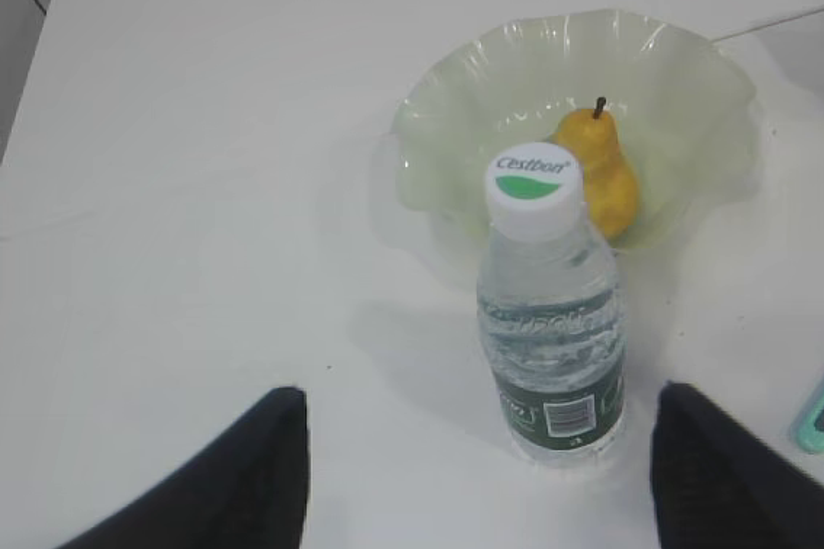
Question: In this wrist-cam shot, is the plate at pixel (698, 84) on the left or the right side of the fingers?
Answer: right

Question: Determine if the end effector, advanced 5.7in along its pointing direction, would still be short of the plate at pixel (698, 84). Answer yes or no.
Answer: Yes

